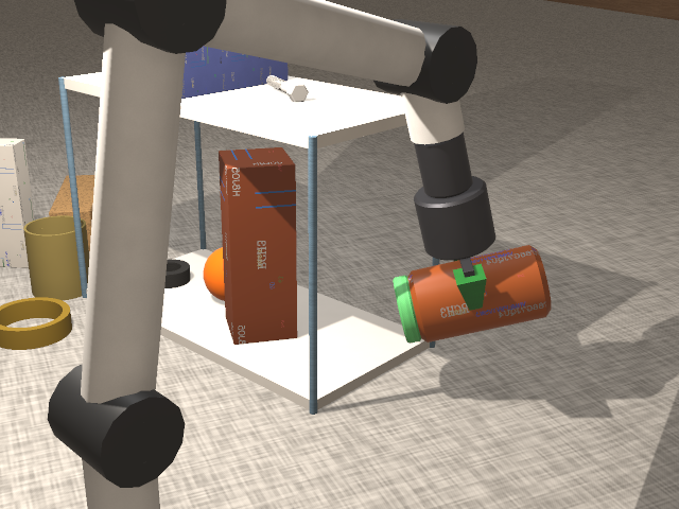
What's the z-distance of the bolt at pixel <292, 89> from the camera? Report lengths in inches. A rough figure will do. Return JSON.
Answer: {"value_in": 36}
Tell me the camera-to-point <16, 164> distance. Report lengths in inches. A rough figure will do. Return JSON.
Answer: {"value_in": 46}
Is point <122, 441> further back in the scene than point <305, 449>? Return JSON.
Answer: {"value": false}
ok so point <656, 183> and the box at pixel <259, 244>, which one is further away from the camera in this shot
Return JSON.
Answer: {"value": "point <656, 183>"}
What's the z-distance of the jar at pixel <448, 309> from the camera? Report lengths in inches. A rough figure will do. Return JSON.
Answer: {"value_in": 34}
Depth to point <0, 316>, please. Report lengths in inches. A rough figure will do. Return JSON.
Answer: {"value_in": 41}
